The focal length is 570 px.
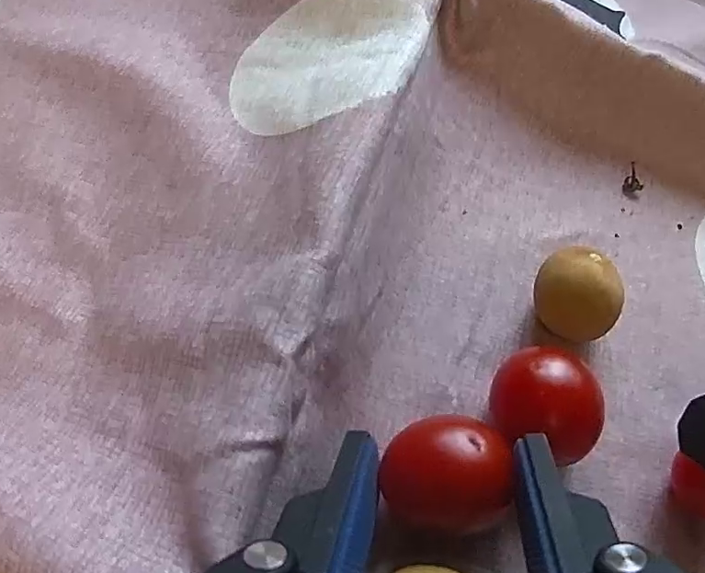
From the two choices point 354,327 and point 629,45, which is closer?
point 354,327

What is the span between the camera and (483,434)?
0.114 meters

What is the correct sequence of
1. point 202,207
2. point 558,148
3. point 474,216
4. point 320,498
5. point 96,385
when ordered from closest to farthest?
point 320,498, point 96,385, point 202,207, point 474,216, point 558,148

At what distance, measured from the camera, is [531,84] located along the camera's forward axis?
19.7cm

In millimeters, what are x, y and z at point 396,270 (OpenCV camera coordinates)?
(12, -4, 157)

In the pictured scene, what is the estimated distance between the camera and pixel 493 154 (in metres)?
0.188

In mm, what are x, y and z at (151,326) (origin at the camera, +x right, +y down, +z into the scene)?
(-49, 9, 130)

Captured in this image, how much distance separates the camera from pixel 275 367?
10.9 centimetres

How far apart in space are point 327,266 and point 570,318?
0.228ft

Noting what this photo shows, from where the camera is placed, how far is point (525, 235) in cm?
17.5

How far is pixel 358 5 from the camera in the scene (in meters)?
0.177

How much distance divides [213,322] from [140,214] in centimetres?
5.4

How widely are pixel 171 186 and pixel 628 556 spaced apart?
14.6 centimetres

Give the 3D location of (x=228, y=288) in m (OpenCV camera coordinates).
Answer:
(-0.028, 0.000, 0.127)

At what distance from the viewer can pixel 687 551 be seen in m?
0.127

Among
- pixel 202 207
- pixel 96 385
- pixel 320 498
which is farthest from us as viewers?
pixel 202 207

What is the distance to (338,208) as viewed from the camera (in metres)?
0.129

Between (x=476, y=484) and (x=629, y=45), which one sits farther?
(x=629, y=45)

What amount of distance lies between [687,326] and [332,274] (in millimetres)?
125

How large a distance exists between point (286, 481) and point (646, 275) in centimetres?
13.9

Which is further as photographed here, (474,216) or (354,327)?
(474,216)

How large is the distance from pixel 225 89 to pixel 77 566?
0.146 m

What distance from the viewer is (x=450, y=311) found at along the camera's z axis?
0.157 metres
